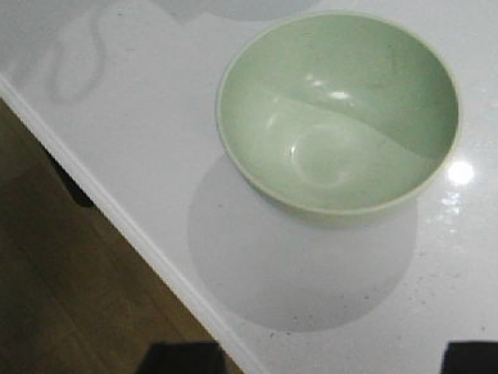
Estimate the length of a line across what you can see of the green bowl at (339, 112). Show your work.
True size ~ 12.8 cm
Edges: (217, 113), (458, 113)
Size in the image = 458 - 217 = 241 px
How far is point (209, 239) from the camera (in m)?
0.37
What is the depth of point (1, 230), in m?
1.21
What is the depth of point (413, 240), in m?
0.37
